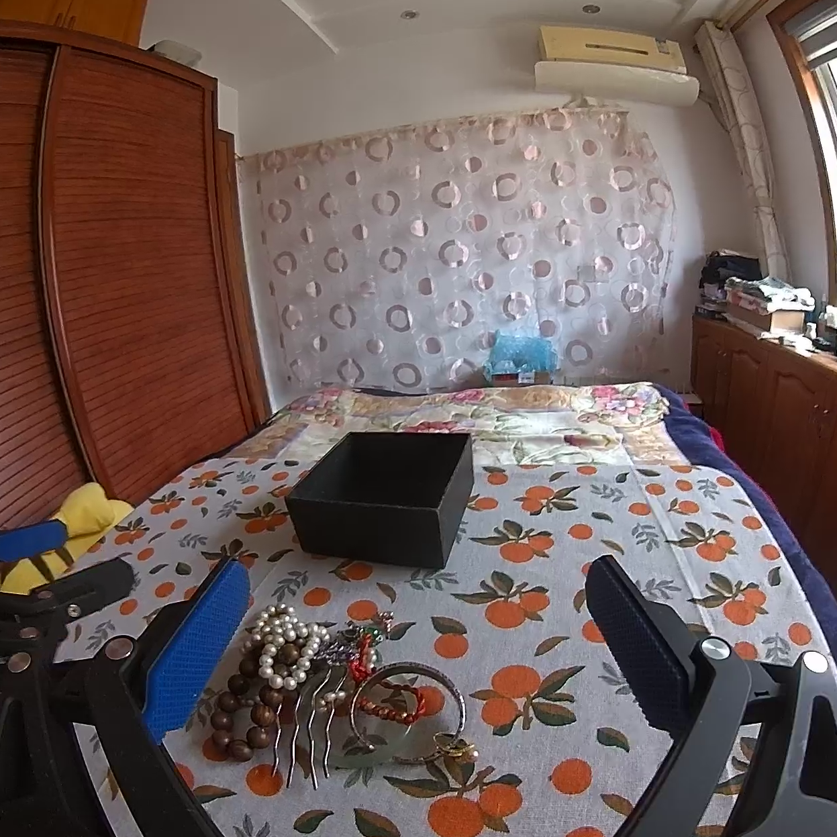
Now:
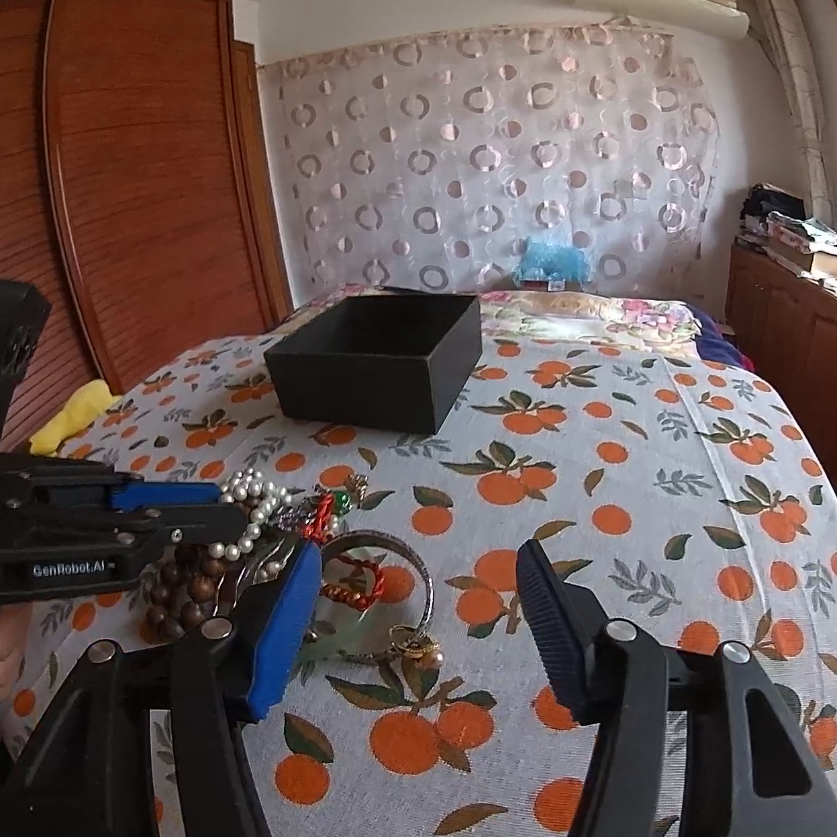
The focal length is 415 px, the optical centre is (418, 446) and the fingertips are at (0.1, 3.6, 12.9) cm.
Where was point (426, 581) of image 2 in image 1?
[456, 698]
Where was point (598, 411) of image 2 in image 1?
[580, 533]
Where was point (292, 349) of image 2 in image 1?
[310, 494]
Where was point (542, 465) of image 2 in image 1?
[537, 590]
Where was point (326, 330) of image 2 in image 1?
[335, 470]
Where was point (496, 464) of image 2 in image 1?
[498, 592]
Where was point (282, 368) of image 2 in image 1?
[302, 512]
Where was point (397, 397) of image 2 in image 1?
[409, 539]
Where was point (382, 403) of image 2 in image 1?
[396, 543]
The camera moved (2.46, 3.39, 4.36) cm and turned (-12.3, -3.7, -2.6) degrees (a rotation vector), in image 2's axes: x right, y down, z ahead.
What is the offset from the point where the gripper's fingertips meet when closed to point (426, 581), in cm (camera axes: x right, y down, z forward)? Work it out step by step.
In image 1: (456, 698)
Lens distortion: noticeable, but triangulation still works here
With the camera's turn undone = (456, 698) rotated by (12.3, 3.7, 2.6) degrees = (470, 592)
Parallax in x = 470 - 426 = 44 px
Pixels from centre = 470 - 418 = 52 px
Depth = (focal length * move right - pixels from centre * move ahead) / parallax = (415 * 2.46 - 52 * 4.36) / 44 = (1020.9 - 226.72) / 44 = 794.18 / 44 = 18.0 cm
Right of the camera ~ 0.3 cm
Down from the camera ~ 6.1 cm
Offset = (right, down, depth) - fingertips = (0.3, 6.1, 18.0) - (0.1, 3.6, 12.9) = (0.2, 2.5, 5.1) cm
Between the fingers? no
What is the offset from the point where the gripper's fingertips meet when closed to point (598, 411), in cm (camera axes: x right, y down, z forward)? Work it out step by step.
In image 1: (580, 533)
Lens distortion: too large to triangulate
Estimated depth ~ 27.0 cm
Right of the camera ~ 12.6 cm
Down from the camera ~ -2.4 cm
Offset = (right, down, depth) - fingertips = (12.6, -2.4, 27.0) - (0.1, 3.6, 12.9) = (12.5, -6.0, 14.1) cm
Between the fingers? no
